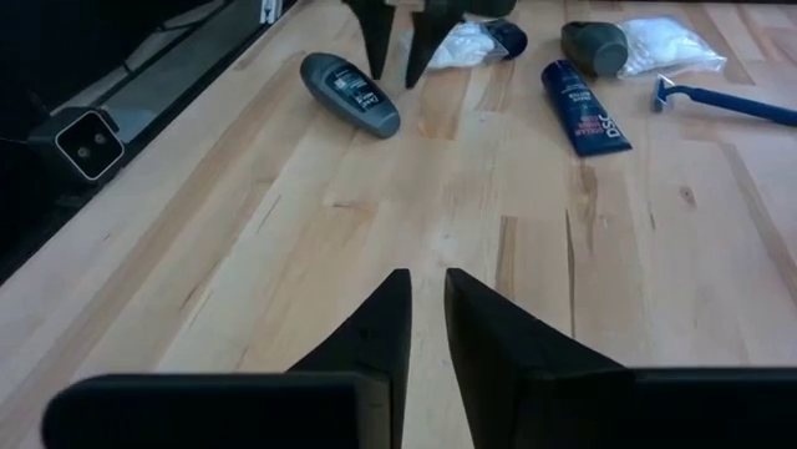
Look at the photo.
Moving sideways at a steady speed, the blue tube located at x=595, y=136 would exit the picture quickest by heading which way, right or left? Right.
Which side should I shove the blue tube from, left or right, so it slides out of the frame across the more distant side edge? Right.
